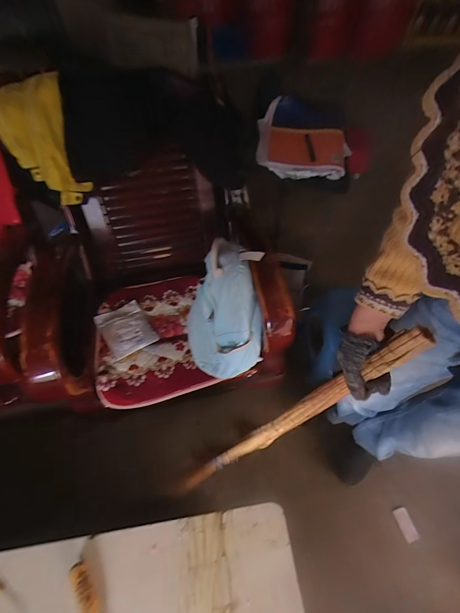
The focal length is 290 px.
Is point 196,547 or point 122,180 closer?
point 196,547

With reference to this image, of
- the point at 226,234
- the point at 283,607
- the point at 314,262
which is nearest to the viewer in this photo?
the point at 283,607

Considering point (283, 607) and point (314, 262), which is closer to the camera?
point (283, 607)

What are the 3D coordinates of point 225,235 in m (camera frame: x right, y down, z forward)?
(-0.019, -0.285, 1.177)

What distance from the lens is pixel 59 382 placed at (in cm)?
71.2

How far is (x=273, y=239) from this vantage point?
4.170 ft

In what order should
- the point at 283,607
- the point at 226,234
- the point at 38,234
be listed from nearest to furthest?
the point at 283,607, the point at 38,234, the point at 226,234

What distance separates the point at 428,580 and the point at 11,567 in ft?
3.723

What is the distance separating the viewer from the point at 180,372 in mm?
907

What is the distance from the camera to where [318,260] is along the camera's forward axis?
1581mm

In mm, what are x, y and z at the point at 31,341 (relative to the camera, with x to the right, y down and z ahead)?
(-452, 79, 668)

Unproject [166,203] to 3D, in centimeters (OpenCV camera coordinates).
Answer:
(-22.1, -36.0, 102.0)

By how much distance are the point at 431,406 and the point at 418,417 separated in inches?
2.35

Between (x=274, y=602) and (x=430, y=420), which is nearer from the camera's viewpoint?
(x=274, y=602)

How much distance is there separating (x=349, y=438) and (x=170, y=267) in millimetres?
902

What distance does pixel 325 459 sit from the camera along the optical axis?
1.009 m

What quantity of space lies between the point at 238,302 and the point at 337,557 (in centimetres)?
88.8

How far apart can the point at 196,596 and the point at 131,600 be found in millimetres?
121

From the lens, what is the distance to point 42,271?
88.6 centimetres

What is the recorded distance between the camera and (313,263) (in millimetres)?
1584

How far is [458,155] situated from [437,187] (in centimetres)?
2.1

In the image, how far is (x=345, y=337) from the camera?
1.657 feet

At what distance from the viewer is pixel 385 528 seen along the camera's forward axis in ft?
3.152
